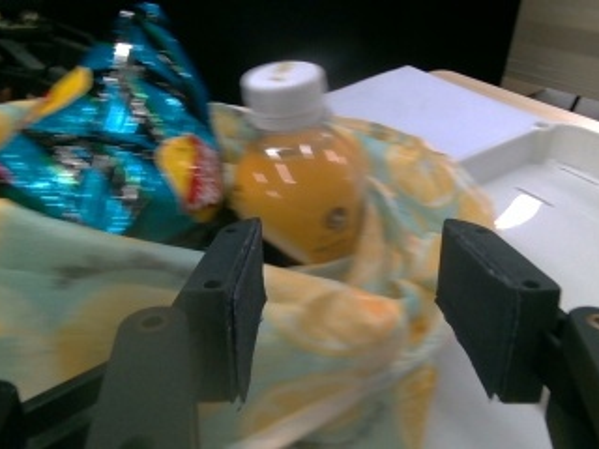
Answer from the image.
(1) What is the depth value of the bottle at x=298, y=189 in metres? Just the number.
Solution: 0.156
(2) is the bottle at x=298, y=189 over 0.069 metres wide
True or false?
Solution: false
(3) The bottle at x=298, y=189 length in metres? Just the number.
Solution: 0.076
